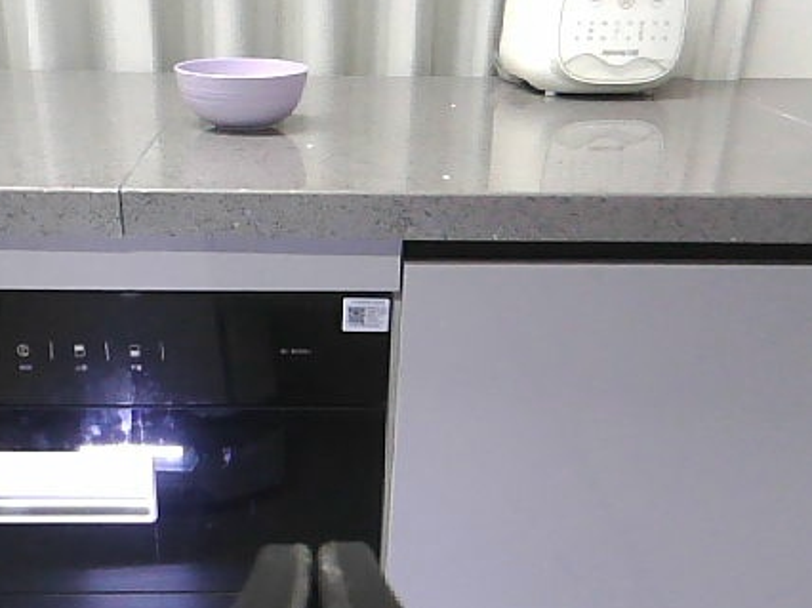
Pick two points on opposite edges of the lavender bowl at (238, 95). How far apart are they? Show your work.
Actual size ≈ 11.8 cm
Edge pixels: (182, 95), (302, 95)
Size in pixels = 302 - 182 = 120 px
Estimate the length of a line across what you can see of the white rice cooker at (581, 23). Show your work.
Actual size ≈ 22.7 cm
Edge pixels: (502, 23), (687, 23)
Size in pixels = 687 - 502 = 185 px
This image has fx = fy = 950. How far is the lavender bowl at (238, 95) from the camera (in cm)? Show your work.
Distance from the camera = focal length · actual size / size in pixels = 950 · 11.8 / 120 = 93.4 cm
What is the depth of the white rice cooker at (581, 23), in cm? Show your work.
Distance from the camera = focal length · actual size / size in pixels = 950 · 22.7 / 185 = 116.6 cm
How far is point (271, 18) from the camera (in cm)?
133.0
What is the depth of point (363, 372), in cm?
82.6
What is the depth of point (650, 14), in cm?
109.6
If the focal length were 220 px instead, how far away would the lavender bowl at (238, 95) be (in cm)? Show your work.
Distance from the camera = focal length · actual size / size in pixels = 220 · 11.8 / 120 = 21.6 cm
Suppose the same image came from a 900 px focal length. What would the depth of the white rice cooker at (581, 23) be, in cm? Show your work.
Distance from the camera = focal length · actual size / size in pixels = 900 · 22.7 / 185 = 110.4 cm
